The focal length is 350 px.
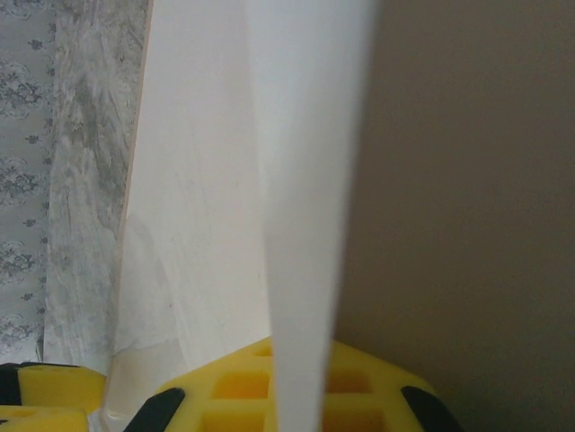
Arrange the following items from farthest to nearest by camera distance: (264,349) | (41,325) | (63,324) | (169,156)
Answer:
(41,325), (63,324), (169,156), (264,349)

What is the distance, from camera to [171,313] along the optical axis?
16.7 cm

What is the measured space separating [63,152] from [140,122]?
0.736ft

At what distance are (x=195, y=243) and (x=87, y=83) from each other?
222 mm

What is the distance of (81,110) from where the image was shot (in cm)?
30.2

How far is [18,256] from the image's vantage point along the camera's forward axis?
0.486 m

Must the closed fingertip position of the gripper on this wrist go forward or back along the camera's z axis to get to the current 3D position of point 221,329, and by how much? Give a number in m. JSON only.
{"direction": "forward", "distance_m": 0.039}

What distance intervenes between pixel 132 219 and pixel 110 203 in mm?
46

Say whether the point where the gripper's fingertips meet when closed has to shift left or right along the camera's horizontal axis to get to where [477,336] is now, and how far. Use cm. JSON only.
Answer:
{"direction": "right", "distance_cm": 3.4}

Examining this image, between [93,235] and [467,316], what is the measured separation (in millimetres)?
281

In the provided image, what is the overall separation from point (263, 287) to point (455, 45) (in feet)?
0.268

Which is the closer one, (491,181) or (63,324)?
(491,181)

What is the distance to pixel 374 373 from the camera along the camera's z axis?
0.224 feet

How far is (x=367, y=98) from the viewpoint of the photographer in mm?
81

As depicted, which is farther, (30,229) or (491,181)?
(30,229)

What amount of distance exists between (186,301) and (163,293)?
1.04 inches

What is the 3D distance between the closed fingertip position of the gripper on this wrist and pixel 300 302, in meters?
0.013

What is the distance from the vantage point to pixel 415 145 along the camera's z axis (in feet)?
0.238

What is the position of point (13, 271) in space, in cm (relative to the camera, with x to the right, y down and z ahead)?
(-38.7, 7.7, 48.8)

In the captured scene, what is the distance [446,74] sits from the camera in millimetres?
68

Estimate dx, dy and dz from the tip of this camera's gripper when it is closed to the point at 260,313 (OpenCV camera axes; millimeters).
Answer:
(-10, -4, 20)

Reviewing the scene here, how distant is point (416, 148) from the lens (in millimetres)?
72

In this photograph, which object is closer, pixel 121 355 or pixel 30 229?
pixel 121 355

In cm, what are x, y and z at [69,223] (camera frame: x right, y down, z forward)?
(-21.6, 0.7, 34.3)

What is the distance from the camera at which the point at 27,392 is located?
0.235 metres

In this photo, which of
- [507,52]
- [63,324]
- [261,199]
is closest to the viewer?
[507,52]

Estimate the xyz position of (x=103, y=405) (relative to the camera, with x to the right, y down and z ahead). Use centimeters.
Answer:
(-13.5, 13.8, 25.4)
